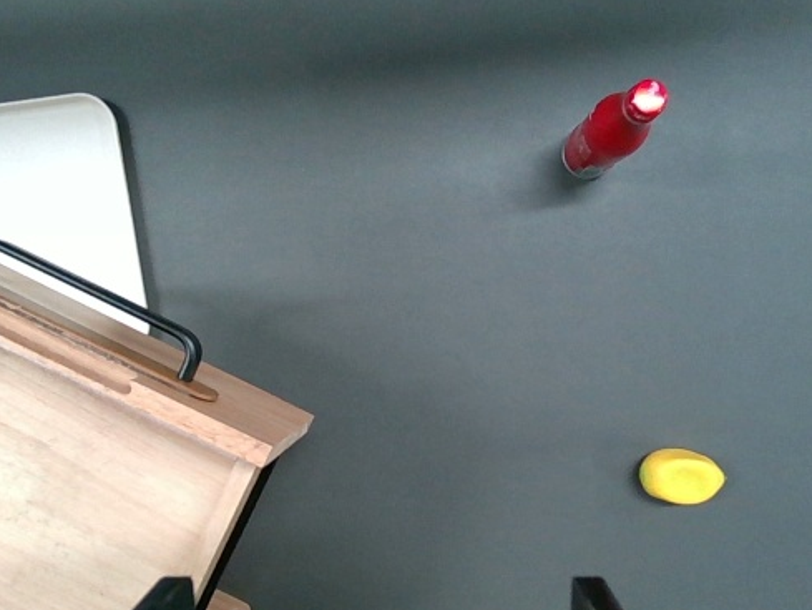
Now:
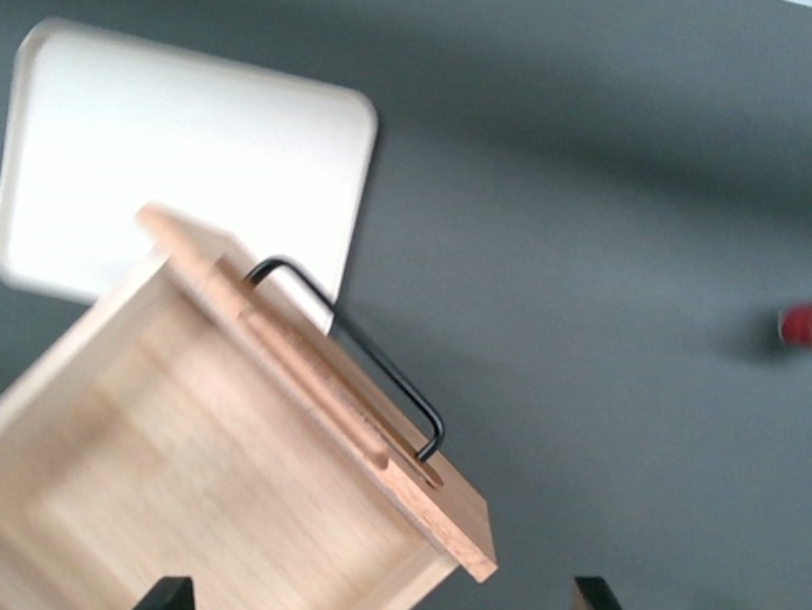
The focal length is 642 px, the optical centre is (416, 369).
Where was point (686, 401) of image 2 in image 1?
[508, 264]
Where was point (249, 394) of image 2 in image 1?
[33, 391]
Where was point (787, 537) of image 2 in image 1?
[655, 357]
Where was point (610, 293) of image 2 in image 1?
[396, 190]
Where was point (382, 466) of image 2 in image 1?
[127, 390]
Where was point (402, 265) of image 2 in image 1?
[194, 238]
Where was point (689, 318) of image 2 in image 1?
[479, 185]
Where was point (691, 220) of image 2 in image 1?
[443, 94]
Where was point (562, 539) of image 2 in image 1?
[447, 440]
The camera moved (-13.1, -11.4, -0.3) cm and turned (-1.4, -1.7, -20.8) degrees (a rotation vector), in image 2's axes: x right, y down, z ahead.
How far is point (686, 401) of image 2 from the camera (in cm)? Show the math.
Same point in image 1: (508, 264)
Lens distortion: small
Without the rotation = (508, 264) rotated by (1.4, 1.7, 20.8) degrees = (562, 291)
Disparity in x = 562 - 686 = -124 px
Pixels from centre = 562 - 416 = 146 px
Depth = (focal length * move right - pixels from centre * move ahead) / disparity = (642 * (-13.1) - 146 * (-0.3)) / (-124) = (-8410.2 - (-43.8)) / (-124) = -8366.4 / (-124) = 67.5 cm
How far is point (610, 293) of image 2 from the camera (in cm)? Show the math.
Same point in image 1: (396, 190)
Lens distortion: small
Without the rotation = (396, 190) rotated by (1.4, 1.7, 20.8) degrees = (483, 181)
Disparity in x = 483 - 610 = -127 px
Pixels from centre = 483 - 416 = 67 px
Depth = (focal length * move right - pixels from centre * move ahead) / disparity = (642 * (-13.1) - 67 * (-0.3)) / (-127) = (-8410.2 - (-20.1)) / (-127) = -8390.1 / (-127) = 66.1 cm
